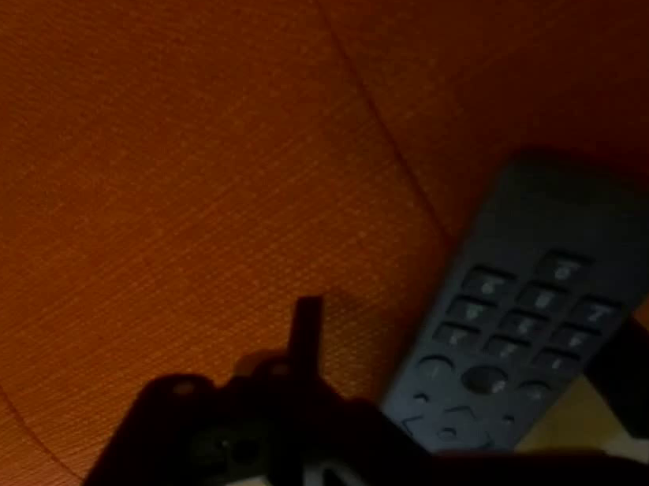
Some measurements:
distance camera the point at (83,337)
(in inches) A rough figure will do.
Roughly 8 in
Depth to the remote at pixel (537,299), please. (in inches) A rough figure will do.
Roughly 6 in
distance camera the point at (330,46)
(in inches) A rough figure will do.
Roughly 6 in
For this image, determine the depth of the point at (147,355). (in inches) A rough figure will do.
Roughly 8 in
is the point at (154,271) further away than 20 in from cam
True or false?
False
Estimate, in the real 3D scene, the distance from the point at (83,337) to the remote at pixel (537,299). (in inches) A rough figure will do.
Roughly 6 in
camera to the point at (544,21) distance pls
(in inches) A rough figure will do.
Roughly 6 in
